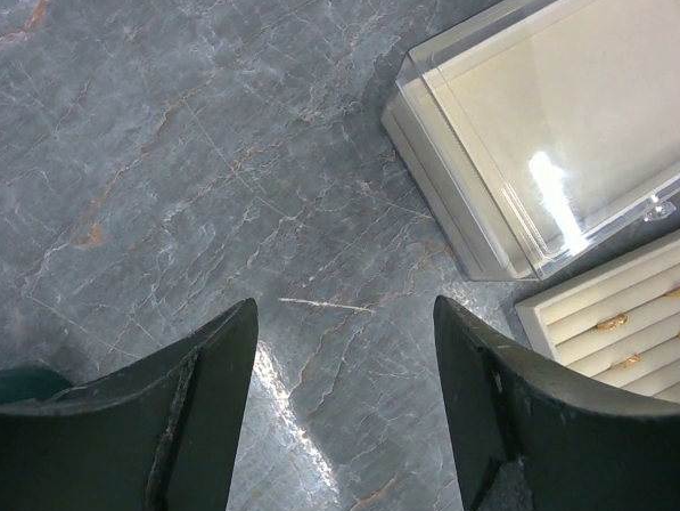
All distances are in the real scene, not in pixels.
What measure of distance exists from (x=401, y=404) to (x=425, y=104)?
0.202 metres

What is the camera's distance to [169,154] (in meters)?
0.317

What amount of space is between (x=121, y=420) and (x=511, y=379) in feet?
0.219

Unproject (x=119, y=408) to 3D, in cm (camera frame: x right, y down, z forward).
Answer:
(-3.2, 2.2, 6.5)

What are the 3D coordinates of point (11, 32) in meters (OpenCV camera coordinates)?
(-0.231, -0.157, 0.316)

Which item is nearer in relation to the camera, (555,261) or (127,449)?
(127,449)

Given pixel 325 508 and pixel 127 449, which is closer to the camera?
pixel 127 449

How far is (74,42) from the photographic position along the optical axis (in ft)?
1.044

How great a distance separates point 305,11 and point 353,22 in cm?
3.6

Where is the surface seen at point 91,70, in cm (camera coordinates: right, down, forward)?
(-17.6, -13.2, 31.8)

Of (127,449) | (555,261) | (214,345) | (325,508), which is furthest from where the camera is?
(325,508)

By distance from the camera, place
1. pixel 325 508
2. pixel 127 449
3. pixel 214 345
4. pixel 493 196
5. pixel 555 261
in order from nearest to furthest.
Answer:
pixel 127 449 < pixel 214 345 < pixel 555 261 < pixel 493 196 < pixel 325 508

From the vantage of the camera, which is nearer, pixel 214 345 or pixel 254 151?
pixel 214 345

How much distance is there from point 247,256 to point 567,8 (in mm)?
268

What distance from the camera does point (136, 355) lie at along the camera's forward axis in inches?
12.11

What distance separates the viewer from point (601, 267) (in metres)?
0.321

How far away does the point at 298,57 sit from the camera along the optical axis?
0.327m

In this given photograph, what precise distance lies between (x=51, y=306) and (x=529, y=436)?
0.327 m

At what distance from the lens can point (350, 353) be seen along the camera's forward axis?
316 millimetres

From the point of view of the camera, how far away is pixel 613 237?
332 mm

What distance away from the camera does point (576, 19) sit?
29.4 cm

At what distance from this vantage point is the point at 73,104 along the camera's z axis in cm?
31.5

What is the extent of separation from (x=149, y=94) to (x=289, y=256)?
0.501 ft
